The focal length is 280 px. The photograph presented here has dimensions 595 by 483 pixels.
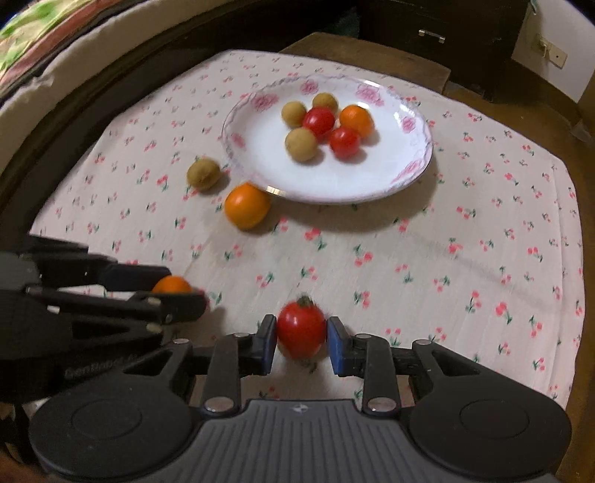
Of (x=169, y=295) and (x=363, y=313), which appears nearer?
(x=169, y=295)

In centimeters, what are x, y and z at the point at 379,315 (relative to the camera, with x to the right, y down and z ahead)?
(5.5, 4.0, 18.4)

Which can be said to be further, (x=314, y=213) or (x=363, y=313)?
(x=314, y=213)

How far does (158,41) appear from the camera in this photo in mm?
293

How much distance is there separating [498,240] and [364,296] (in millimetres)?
138

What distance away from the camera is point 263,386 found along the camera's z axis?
0.17 metres

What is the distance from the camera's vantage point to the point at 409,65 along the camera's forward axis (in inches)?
14.07

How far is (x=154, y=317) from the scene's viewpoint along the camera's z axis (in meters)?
0.12

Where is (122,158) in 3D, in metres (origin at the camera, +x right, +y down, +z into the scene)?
(-0.214, -0.121, 0.268)

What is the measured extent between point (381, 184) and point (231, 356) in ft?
0.60

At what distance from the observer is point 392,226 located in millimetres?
212

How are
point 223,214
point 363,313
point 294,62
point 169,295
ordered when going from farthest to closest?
point 294,62 → point 223,214 → point 363,313 → point 169,295

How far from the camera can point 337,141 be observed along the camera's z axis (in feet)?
0.73

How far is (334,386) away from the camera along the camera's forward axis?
0.17 metres

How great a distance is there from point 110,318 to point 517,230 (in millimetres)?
312

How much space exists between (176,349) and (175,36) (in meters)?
0.49

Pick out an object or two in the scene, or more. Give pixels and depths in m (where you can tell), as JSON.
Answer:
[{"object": "white flowered plate", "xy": [372, 186]}, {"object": "red tomato", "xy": [301, 330], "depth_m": 0.135}, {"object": "dark wooden bench", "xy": [364, 56], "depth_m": 0.371}, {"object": "longan", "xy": [203, 174], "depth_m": 0.221}]

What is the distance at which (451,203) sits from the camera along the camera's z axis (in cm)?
21.9
